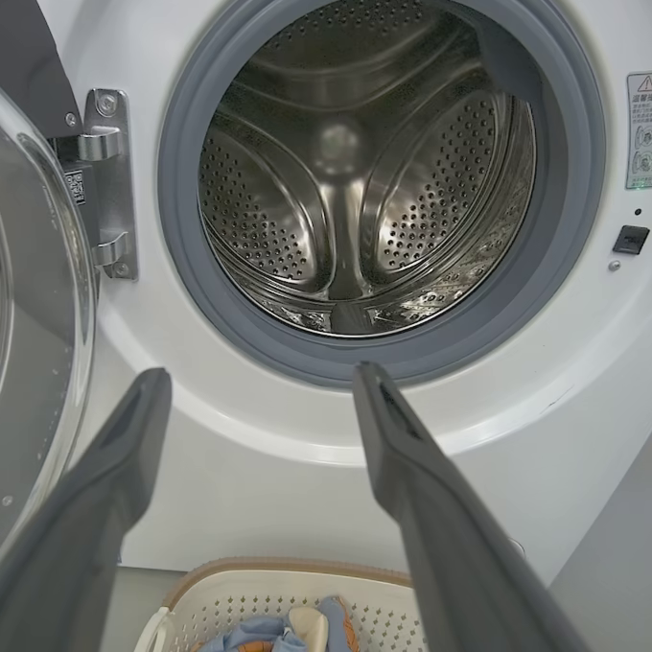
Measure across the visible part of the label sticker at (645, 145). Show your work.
True size ≈ 7.7 cm
Endpoints: (644, 188), (647, 73)
Size in pixels = √((647 − 644)² + (188 − 73)²) = 115 px
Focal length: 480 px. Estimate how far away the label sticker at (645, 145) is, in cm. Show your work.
Depth = focal length × true size ÷ size in pixels = 480 × 7.7 ÷ 115 = 32.1 cm
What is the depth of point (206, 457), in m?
0.442
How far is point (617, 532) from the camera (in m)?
0.637
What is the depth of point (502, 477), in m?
0.444
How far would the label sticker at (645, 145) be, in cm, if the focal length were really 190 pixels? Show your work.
Depth = focal length × true size ÷ size in pixels = 190 × 7.7 ÷ 115 = 12.7 cm
